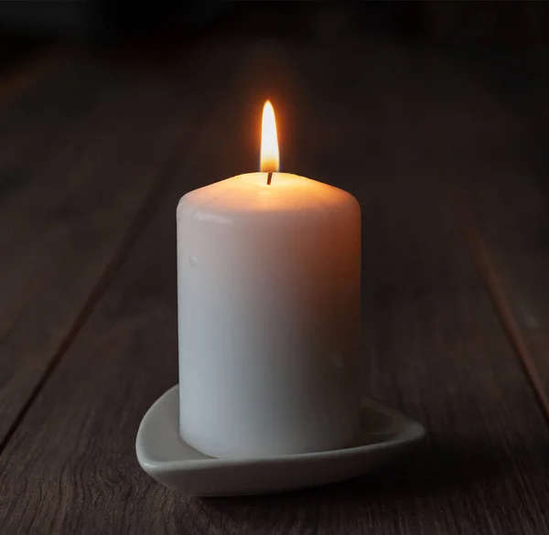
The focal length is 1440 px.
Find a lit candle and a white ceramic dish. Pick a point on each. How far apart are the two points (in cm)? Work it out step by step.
Lit candle: pixel (267, 313), depth: about 53.1 cm
White ceramic dish: pixel (267, 470), depth: about 51.3 cm
Difference across the image: about 5.6 cm
Depth difference = 53.1 - 51.3 = 1.8 cm
Straight-line distance = sqrt(difference across the image^2 + depth difference^2) = sqrt(5.6^2 + 1.8^2) = 5.9 cm
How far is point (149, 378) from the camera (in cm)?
66.2
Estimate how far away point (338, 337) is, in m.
0.542
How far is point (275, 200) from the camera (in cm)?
53.1
